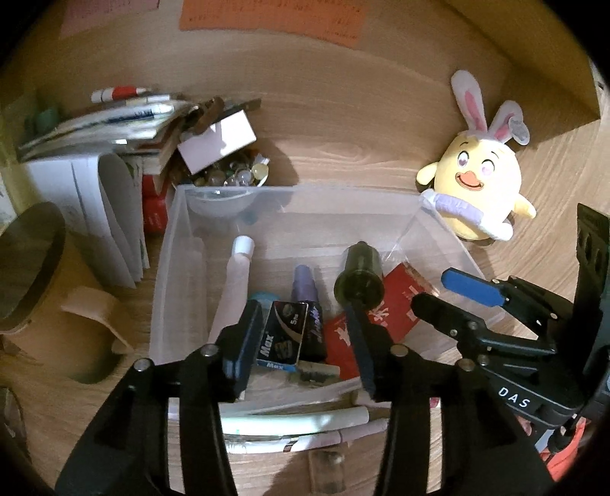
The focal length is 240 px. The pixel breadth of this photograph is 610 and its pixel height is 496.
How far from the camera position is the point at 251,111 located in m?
0.243

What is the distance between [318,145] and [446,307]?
262mm

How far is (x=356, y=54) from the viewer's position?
0.211 meters

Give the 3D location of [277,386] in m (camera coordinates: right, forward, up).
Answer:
(-0.020, 0.150, -0.103)

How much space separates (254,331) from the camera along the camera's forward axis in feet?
0.316

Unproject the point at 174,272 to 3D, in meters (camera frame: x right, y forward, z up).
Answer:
(-0.079, 0.126, -0.016)

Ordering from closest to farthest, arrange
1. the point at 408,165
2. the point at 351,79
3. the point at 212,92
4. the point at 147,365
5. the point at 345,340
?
1. the point at 147,365
2. the point at 345,340
3. the point at 212,92
4. the point at 351,79
5. the point at 408,165

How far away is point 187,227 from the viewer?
17.7 centimetres

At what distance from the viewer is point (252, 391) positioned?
0.144 metres

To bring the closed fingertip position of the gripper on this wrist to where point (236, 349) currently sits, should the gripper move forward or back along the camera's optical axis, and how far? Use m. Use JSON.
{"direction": "back", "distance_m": 0.051}

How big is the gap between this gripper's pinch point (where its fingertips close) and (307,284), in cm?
6.3

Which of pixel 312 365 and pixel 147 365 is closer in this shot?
pixel 147 365

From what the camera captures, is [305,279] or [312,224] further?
[312,224]

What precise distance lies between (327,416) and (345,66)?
35.3 centimetres

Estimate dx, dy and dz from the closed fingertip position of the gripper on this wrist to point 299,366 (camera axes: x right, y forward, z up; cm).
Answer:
(-0.3, 1.1, -4.5)

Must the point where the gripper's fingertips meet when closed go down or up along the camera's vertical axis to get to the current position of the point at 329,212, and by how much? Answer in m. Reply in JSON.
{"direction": "up", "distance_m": 0.068}

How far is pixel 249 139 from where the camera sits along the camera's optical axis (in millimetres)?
202

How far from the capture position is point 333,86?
243mm

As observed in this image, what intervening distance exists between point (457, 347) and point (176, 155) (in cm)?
28.0

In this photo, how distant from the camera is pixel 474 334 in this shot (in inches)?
3.77

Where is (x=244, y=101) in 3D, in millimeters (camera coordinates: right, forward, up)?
(-72, 231, 171)

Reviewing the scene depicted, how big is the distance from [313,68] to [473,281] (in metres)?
0.278

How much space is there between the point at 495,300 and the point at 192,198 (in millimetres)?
255

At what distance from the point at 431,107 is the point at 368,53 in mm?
141

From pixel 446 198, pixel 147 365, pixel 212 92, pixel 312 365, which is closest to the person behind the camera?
pixel 147 365

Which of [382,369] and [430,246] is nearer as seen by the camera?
[382,369]

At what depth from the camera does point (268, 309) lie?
6.71 inches
